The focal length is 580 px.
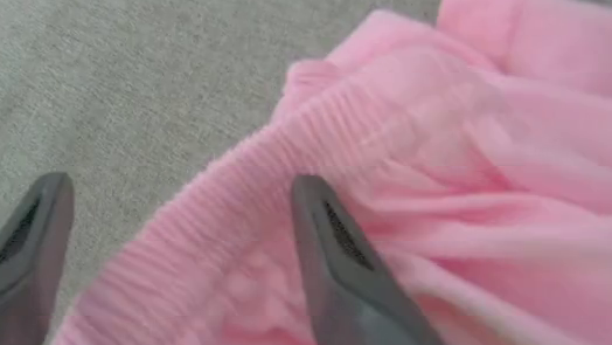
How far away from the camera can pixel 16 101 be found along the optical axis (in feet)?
0.691

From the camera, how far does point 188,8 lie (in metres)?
0.187

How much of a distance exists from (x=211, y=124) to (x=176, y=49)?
3.2 cm

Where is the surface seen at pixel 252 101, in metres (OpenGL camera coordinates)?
(-0.015, 0.020, -0.167)

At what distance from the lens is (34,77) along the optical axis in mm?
209

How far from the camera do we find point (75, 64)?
0.201 meters

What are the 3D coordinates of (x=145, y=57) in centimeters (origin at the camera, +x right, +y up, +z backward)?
(-5.4, 3.9, -18.7)

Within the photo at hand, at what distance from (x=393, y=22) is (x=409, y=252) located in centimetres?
6.1

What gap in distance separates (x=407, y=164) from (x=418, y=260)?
0.019m

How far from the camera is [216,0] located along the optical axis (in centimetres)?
18.2

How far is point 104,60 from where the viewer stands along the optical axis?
0.195 meters

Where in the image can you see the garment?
[609,188]

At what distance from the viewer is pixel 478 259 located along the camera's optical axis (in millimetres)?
121

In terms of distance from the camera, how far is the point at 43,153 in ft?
0.647
